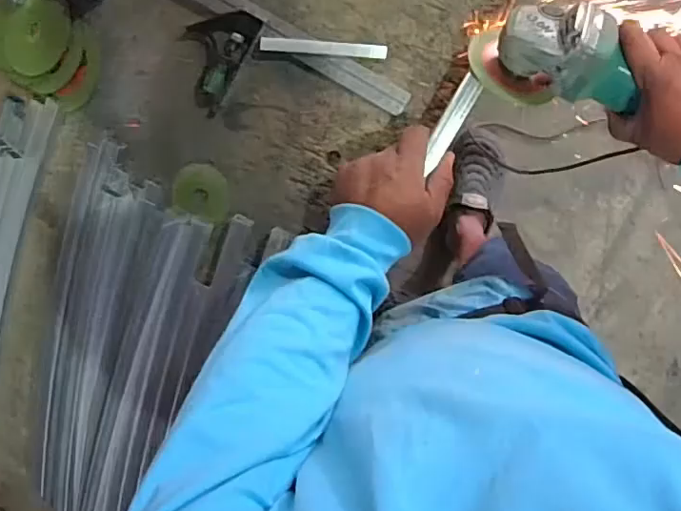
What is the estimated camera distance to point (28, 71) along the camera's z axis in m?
0.574

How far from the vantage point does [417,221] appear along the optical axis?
498 millimetres

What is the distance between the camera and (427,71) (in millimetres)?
529

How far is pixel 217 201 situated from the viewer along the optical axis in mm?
578

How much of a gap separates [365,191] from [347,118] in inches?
3.67

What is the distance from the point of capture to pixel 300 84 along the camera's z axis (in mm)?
546

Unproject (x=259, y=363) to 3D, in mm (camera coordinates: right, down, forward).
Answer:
(-55, 74, 393)

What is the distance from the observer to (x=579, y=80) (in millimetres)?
421

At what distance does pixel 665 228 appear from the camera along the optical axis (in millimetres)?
1193

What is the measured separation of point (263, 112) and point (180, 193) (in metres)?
0.120

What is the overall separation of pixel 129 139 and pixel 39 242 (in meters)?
0.178

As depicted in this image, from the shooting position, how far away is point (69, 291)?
618mm

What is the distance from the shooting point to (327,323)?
435mm

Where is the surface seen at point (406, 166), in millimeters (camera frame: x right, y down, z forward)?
(56, -75, 491)

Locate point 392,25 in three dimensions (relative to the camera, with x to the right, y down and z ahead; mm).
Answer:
(47, -215, 521)

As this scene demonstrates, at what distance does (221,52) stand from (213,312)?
0.863 ft
